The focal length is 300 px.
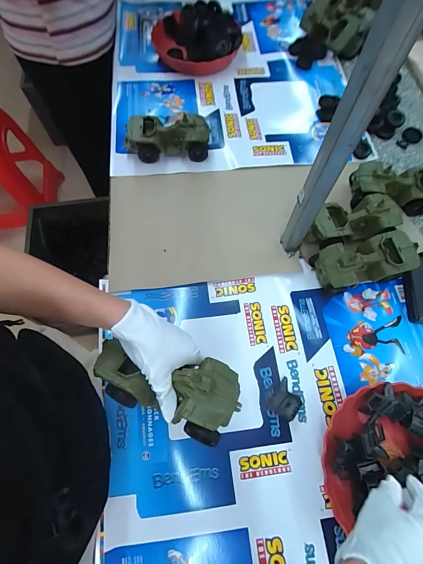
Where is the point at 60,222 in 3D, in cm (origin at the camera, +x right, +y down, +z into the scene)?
(-59.0, -23.2, 116.8)

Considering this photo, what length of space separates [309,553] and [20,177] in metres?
1.42

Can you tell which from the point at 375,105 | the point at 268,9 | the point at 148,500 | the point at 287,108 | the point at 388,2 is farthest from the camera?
the point at 268,9

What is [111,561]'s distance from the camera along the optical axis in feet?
1.34

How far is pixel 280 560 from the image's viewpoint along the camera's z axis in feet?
1.33

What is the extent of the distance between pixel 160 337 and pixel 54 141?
64.56 inches

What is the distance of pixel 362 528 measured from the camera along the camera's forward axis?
290 mm

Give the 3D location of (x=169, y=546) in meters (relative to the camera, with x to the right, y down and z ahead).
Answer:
(-0.059, 0.372, 0.413)

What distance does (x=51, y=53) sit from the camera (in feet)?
2.46

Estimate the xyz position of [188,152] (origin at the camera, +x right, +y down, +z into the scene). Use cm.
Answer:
(-5.3, -29.6, 67.9)

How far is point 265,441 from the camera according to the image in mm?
469

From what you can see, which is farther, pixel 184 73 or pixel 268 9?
pixel 268 9

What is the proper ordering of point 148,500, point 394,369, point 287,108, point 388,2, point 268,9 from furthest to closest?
point 268,9 > point 287,108 > point 394,369 > point 148,500 > point 388,2

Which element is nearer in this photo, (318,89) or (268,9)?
(318,89)

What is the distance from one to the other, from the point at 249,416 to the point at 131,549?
24.4 centimetres

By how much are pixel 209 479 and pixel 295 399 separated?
0.588 feet

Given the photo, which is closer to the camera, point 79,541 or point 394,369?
point 79,541

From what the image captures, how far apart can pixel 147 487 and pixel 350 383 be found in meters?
0.36

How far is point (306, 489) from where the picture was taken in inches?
17.39

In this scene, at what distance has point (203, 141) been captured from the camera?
0.65 meters

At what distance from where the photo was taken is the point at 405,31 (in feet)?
0.83

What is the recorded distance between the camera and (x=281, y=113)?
745 mm

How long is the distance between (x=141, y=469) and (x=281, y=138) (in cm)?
74.1
